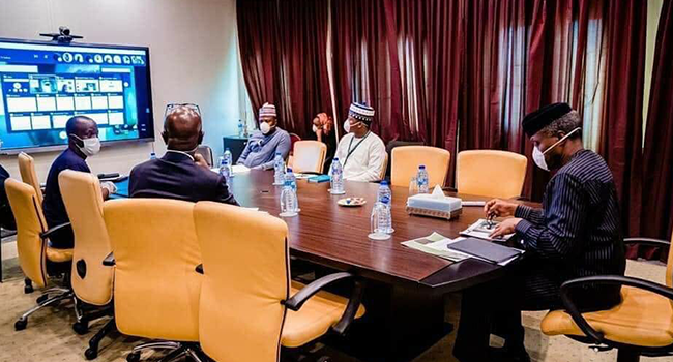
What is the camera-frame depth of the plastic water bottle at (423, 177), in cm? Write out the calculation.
Edge pixels: (420, 164), (424, 193)
True size parallel to the image plane ≈ 17.8 cm
Apparent size = √((424 − 420)² + (193 − 164)²) = 29 px
Focal length ≈ 480 px
Distance from the camera = focal length × true size / apparent size = 480 × 17.8 / 29 = 294.6 cm
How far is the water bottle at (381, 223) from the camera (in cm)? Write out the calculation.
Edge pixels: (383, 202), (378, 240)
True size parallel to the image plane ≈ 17.4 cm
Apparent size = √((383 − 378)² + (240 − 202)²) = 38 px
Distance from the camera = focal length × true size / apparent size = 480 × 17.4 / 38 = 219.8 cm
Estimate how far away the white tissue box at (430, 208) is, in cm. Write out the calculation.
Edge pixels: (406, 201), (461, 210)
True size parallel to the image plane ≈ 27.7 cm
Apparent size = √((461 − 406)² + (210 − 201)²) = 56 px
Distance from the camera = focal length × true size / apparent size = 480 × 27.7 / 56 = 237.4 cm
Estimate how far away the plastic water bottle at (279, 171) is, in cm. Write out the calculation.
Edge pixels: (279, 153), (278, 185)
True size parallel to the image plane ≈ 23.2 cm
Apparent size = √((279 − 278)² + (185 − 153)²) = 32 px
Distance from the camera = focal length × true size / apparent size = 480 × 23.2 / 32 = 348.0 cm
